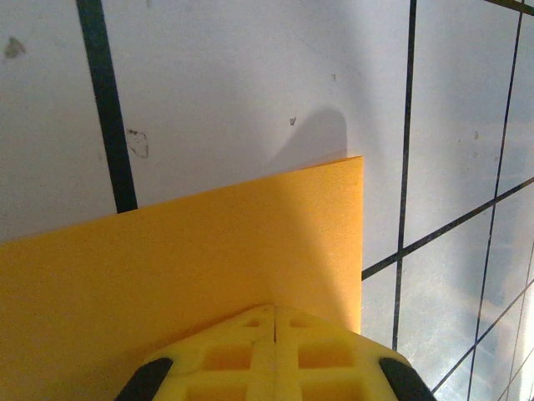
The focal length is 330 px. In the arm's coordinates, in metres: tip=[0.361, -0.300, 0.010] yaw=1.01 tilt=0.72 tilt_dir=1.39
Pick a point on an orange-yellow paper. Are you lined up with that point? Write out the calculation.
Orange-yellow paper: at (98, 292)
Where the gripper would land if it went straight down: (270, 322)
Error right in the picture ≈ -0.043 m
Error up in the picture ≈ 0.024 m
Picture right, in the arm's axes = (cos(yaw), sin(yaw)) = (cos(1.01), sin(1.01)) = (0.532, 0.847)
Picture up, in the arm's axes = (-sin(yaw), cos(yaw)) = (-0.847, 0.532)
Move = error right * picture right + error up * picture up = -0.043 * (0.532, 0.847) + 0.024 * (-0.847, 0.532) = (-0.043, -0.024) m
Target = tip + move = (0.361, -0.300) + (-0.043, -0.024) = (0.318, -0.324) m
Length of the move = sqrt((-0.043)^2 + (-0.024)^2) = 0.049 m
Lined up (within 0.02 m)? 0.049 >= 0.02, so no
